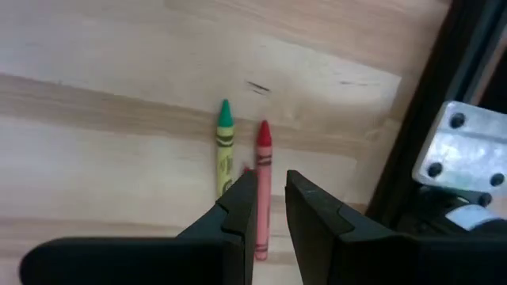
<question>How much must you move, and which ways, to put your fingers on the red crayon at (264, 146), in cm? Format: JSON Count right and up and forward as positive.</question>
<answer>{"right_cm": -0.3, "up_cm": 0.2, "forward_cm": 3.8}</answer>
